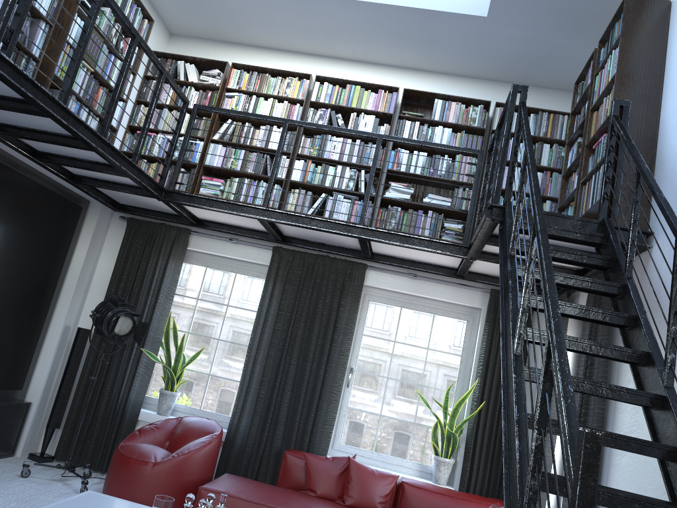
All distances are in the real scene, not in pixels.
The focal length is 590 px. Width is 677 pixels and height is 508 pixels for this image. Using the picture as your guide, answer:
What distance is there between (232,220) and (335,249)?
1029 mm

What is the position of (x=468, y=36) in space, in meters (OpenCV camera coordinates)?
(1.19, -1.78, 5.38)

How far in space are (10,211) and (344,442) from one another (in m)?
3.50

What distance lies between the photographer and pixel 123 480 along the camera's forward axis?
445 cm

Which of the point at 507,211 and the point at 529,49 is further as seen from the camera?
the point at 529,49

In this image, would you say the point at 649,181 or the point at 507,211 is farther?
the point at 507,211

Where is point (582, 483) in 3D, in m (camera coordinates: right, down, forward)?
(0.52, 0.54, 1.25)

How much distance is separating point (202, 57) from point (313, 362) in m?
3.51

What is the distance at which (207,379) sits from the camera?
5.67 meters

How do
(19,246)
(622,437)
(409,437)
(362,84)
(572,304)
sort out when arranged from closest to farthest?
(622,437) < (572,304) < (19,246) < (409,437) < (362,84)

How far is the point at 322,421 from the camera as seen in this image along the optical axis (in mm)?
5218

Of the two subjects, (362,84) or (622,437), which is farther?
(362,84)

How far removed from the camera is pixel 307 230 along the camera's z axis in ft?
17.4

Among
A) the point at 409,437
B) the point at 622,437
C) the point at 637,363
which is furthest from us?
the point at 409,437

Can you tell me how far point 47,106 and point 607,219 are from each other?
3.32 meters

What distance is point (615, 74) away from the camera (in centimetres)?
377

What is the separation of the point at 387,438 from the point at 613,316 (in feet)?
10.5

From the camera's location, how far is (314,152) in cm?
573

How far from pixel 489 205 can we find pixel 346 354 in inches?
94.7

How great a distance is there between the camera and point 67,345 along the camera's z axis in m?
5.70

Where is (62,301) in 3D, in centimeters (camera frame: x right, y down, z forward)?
(-265, 68, 562)

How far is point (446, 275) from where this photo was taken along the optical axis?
5508mm

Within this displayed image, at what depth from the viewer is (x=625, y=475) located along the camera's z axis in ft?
10.4
